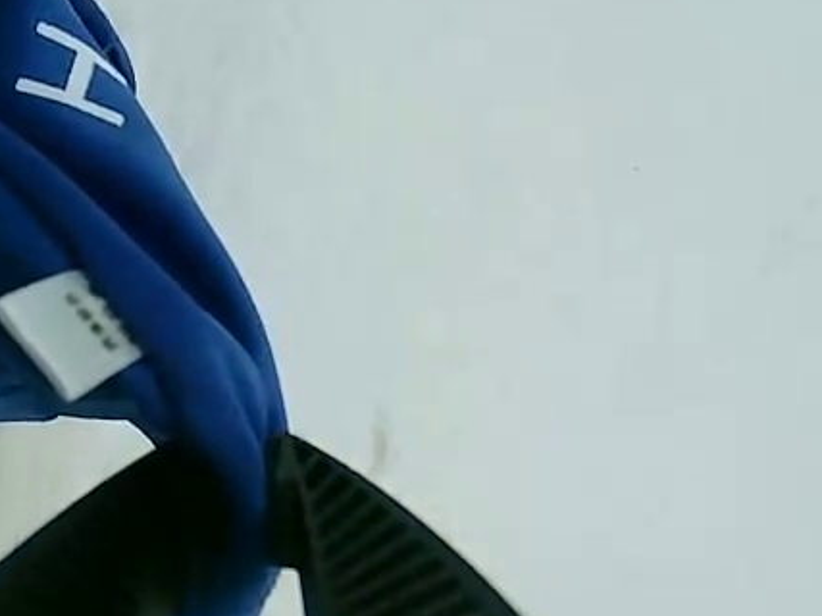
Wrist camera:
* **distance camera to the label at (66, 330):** 0.121 meters
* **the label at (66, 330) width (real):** 0.017 meters
